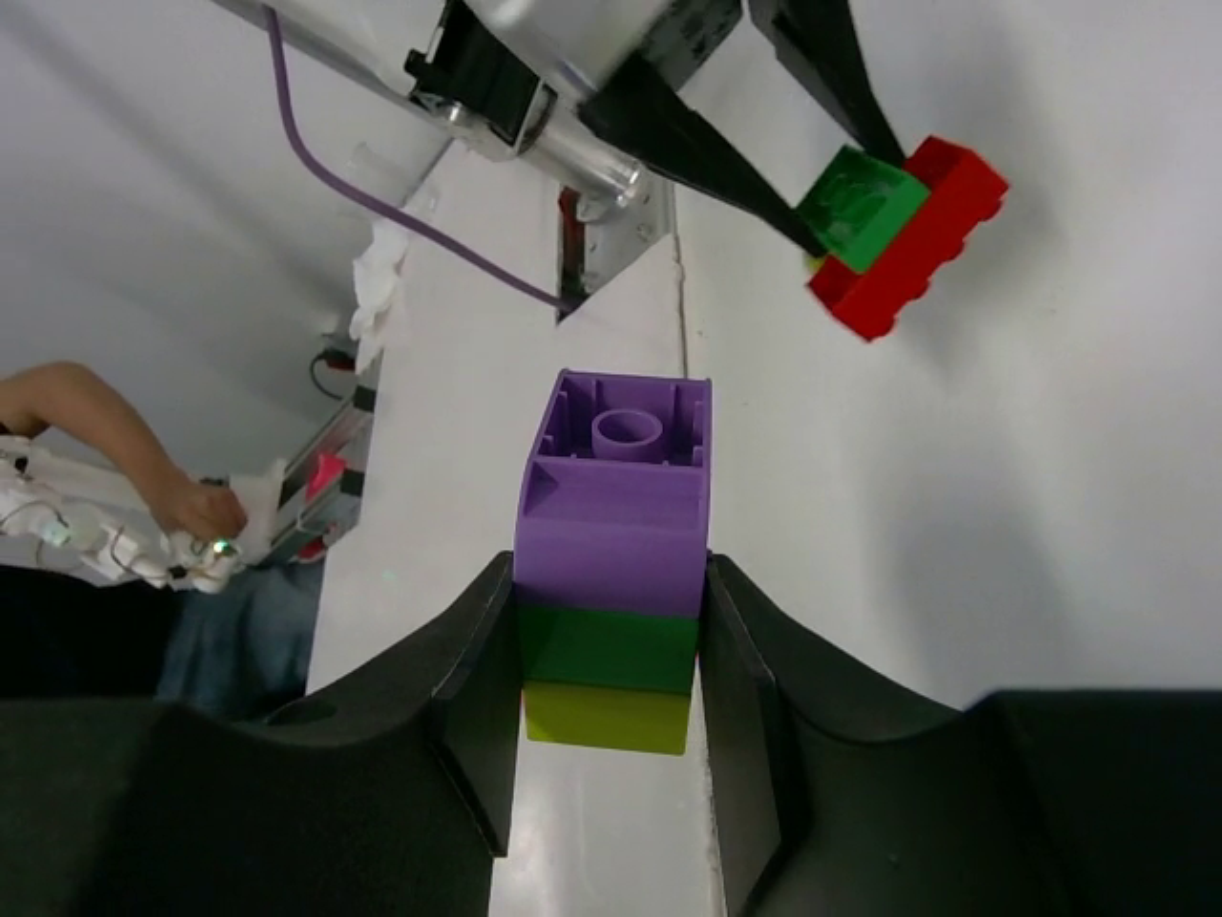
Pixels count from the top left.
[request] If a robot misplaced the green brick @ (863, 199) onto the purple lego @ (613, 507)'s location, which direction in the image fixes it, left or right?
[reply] right
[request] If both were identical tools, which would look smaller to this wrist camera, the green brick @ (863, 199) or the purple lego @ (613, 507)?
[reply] the green brick
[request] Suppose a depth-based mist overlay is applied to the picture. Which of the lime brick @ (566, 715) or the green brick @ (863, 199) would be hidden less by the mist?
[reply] the lime brick
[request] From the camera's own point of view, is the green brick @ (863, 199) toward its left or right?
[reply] right
